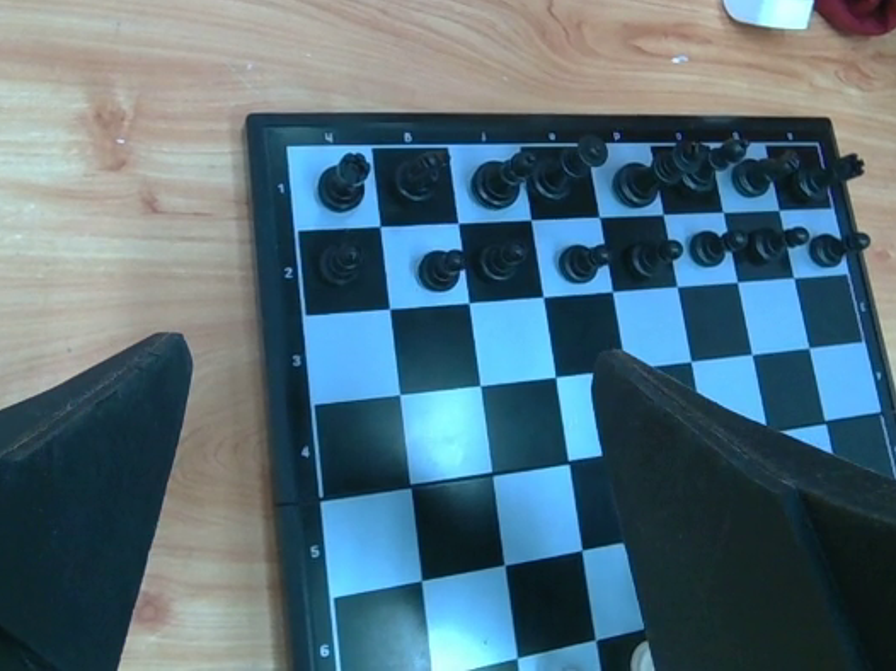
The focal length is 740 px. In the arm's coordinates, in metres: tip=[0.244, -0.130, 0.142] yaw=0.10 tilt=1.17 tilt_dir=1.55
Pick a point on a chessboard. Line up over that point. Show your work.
Chessboard: at (491, 246)
Spot straight below the gripper: (298, 409)
Error right in the image ≈ 0.071 m
Error up in the image ≈ 0.065 m
Image right, in the arm's axes = (cos(yaw), sin(yaw)) = (cos(0.10), sin(0.10)) = (0.995, 0.100)
Image up, in the arm's axes = (-sin(yaw), cos(yaw)) = (-0.100, 0.995)
Move = error right × image right + error up × image up = 0.071 × (0.995, 0.100) + 0.065 × (-0.100, 0.995) = (0.064, 0.072) m
New position = tip + move = (0.244, -0.130) + (0.064, 0.072) = (0.308, -0.058) m
Length of the move = √(0.064² + 0.072²) = 0.096 m
Lined up before the move (within 0.02 m)? 0.096 ≥ 0.02, so no
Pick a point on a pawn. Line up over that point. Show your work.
Pawn: at (832, 249)
Spot straight below the gripper: (298, 409)
Error right in the image ≈ 0.233 m
Error up in the image ≈ 0.078 m
Image right, in the arm's axes = (cos(yaw), sin(yaw)) = (cos(0.10), sin(0.10)) = (0.995, 0.100)
Image up, in the arm's axes = (-sin(yaw), cos(yaw)) = (-0.100, 0.995)
Move = error right × image right + error up × image up = 0.233 × (0.995, 0.100) + 0.078 × (-0.100, 0.995) = (0.224, 0.101) m
New position = tip + move = (0.244, -0.130) + (0.224, 0.101) = (0.468, -0.029) m
Length of the move = √(0.224² + 0.101²) = 0.246 m
Lined up before the move (within 0.02 m)? 0.246 ≥ 0.02, so no
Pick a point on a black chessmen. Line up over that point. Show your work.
Black chessmen: at (339, 184)
Spot straight below the gripper: (298, 409)
Error right in the image ≈ 0.007 m
Error up in the image ≈ 0.076 m
Image right, in the arm's axes = (cos(yaw), sin(yaw)) = (cos(0.10), sin(0.10)) = (0.995, 0.100)
Image up, in the arm's axes = (-sin(yaw), cos(yaw)) = (-0.100, 0.995)
Move = error right × image right + error up × image up = 0.007 × (0.995, 0.100) + 0.076 × (-0.100, 0.995) = (-0.001, 0.076) m
New position = tip + move = (0.244, -0.130) + (-0.001, 0.076) = (0.243, -0.054) m
Length of the move = √((-0.001)² + 0.076²) = 0.076 m
Lined up before the move (within 0.02 m)? 0.076 ≥ 0.02, so no
